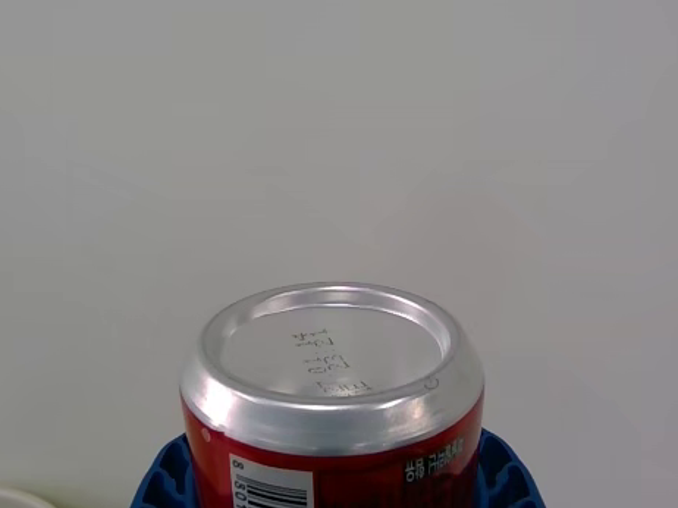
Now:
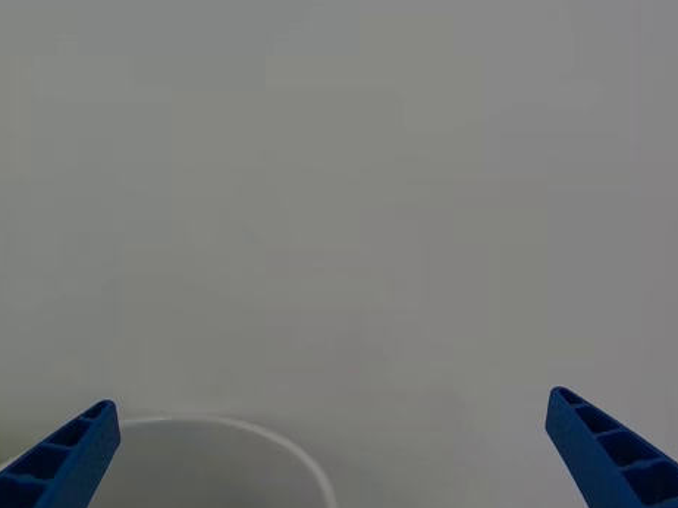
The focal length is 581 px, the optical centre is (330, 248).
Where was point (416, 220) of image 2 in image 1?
out of view
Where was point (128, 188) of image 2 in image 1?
[268, 254]
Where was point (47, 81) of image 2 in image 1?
[149, 106]
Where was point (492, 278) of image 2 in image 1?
out of view
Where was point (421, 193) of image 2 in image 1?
out of view
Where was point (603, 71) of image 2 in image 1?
out of view
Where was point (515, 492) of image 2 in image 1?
out of view
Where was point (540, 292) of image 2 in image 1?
out of view
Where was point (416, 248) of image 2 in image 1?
out of view
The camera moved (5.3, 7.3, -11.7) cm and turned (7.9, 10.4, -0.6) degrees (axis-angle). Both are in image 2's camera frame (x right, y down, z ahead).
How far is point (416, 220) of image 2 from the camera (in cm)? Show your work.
In image 1: out of view, so can't triangulate
Depth: about 35.2 cm
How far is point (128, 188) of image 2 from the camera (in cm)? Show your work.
In image 1: (268, 254)
Lens distortion: small
Without the rotation = (268, 254) rotated by (-7.9, -10.4, 0.6) degrees = (156, 335)
Parallax in y = 335 - 188 = 147 px
Pixels from centre = 335 - 248 = 87 px
Depth = (focal length * move down - pixels from centre * move ahead) / parallax = (581 * 7.3 - 87 * (-11.7)) / 147 = (4241.3 - (-1017.9)) / 147 = 5259.2 / 147 = 35.8 cm
